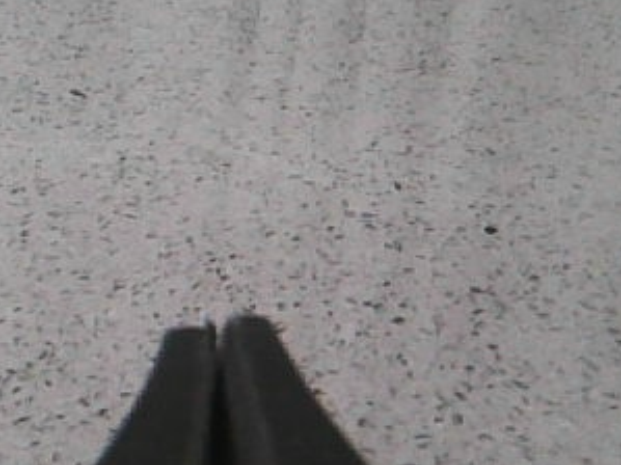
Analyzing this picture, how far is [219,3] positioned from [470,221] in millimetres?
147

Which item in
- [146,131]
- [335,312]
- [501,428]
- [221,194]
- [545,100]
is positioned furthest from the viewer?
[545,100]

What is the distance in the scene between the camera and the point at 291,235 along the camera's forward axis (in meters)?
0.251

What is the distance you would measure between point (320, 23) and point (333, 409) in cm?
18.0

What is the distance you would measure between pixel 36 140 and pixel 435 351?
127mm

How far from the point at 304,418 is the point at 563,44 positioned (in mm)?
282

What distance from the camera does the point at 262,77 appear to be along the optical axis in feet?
1.036

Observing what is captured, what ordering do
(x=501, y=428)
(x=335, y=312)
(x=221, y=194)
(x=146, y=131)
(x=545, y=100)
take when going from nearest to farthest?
(x=501, y=428) < (x=335, y=312) < (x=221, y=194) < (x=146, y=131) < (x=545, y=100)

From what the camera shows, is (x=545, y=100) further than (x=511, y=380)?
Yes

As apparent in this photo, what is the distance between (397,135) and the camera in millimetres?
293

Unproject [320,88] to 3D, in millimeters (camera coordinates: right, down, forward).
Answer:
(3, -45, 313)

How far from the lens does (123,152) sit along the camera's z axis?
27.6 centimetres

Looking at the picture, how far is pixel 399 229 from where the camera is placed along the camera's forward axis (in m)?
0.256

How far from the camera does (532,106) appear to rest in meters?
0.312

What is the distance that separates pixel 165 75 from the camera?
313 millimetres

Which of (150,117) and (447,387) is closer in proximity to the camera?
(447,387)

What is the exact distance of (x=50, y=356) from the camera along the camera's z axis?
212 mm

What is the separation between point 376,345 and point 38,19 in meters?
0.187

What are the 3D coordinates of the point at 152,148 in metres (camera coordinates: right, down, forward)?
(-0.044, -0.023, 0.278)

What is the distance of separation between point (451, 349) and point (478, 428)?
0.85 inches

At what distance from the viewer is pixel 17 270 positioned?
0.233 m

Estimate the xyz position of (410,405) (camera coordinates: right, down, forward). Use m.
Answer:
(0.019, 0.034, 0.209)

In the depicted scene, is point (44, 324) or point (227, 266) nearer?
point (44, 324)
